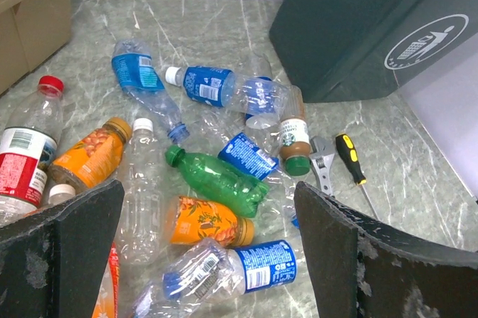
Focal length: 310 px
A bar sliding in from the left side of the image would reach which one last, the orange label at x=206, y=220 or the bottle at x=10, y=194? the orange label
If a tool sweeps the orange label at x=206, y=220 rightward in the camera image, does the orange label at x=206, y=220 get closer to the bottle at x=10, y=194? no
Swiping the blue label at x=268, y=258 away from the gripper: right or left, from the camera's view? right
